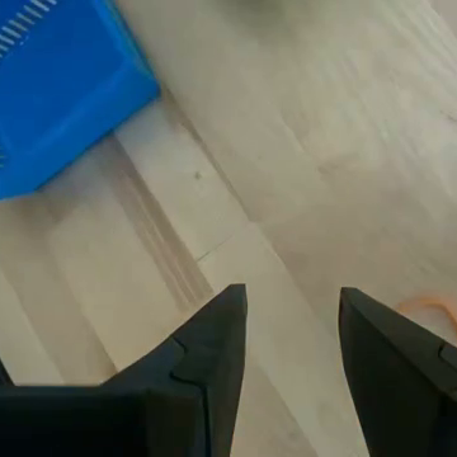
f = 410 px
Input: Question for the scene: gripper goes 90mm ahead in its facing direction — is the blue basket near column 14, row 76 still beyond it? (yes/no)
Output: yes
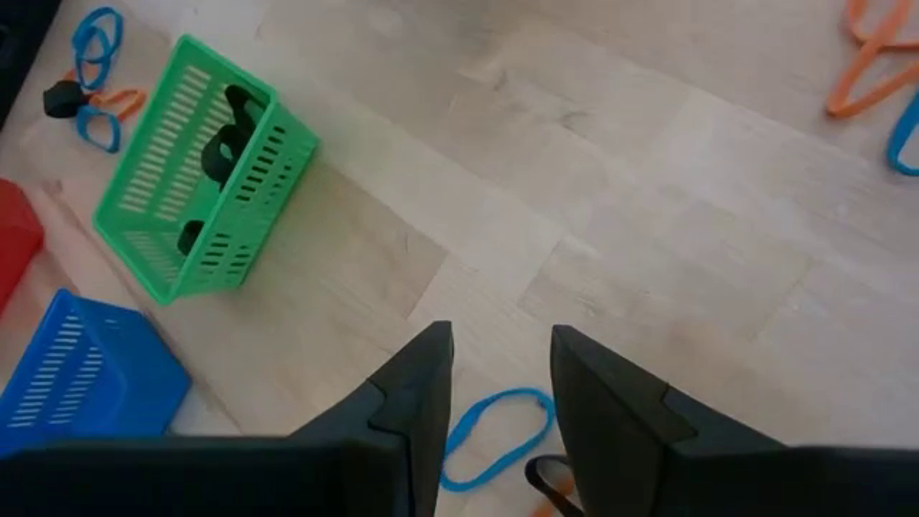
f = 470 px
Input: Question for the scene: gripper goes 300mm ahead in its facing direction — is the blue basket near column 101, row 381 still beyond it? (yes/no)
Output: no
